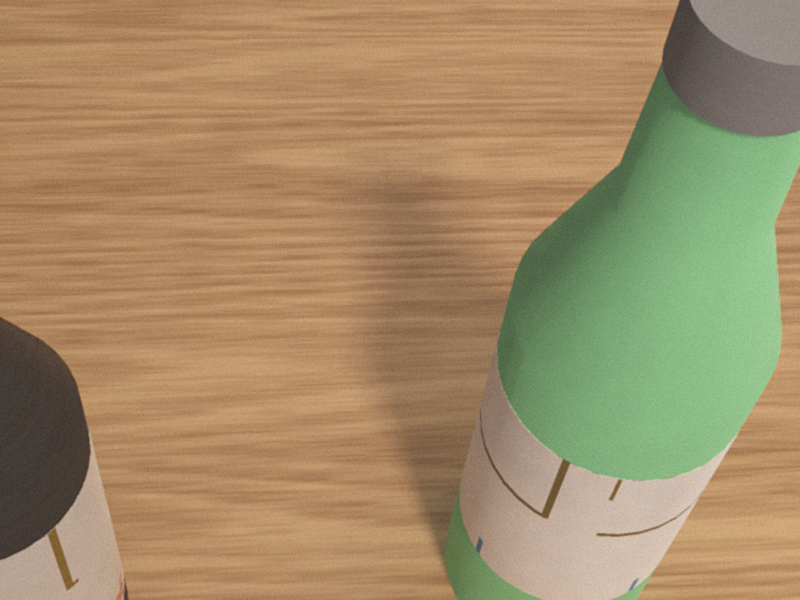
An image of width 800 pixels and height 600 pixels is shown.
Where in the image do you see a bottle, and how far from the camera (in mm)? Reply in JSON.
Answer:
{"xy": [638, 326], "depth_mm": 264}

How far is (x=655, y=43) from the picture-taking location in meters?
0.54

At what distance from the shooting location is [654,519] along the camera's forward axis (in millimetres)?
318

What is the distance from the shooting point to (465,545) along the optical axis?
1.229 ft

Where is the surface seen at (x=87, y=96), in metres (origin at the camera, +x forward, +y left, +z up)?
(0.498, 0.116, 0.075)

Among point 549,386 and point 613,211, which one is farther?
point 549,386

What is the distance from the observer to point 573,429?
0.29 m

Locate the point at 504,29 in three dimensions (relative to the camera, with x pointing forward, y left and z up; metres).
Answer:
(0.534, -0.042, 0.108)

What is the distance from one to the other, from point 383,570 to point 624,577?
84mm

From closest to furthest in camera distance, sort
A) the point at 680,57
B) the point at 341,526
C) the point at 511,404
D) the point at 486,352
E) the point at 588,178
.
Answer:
the point at 680,57, the point at 511,404, the point at 341,526, the point at 486,352, the point at 588,178

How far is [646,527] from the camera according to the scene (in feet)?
1.05

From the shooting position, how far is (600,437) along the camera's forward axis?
0.936 feet

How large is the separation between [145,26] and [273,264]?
12.3cm

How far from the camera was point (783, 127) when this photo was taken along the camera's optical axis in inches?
8.76

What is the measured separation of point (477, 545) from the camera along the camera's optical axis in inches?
14.33

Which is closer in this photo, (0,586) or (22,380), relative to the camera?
(22,380)

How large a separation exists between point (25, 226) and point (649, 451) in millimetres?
260

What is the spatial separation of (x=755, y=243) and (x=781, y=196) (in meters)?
0.01
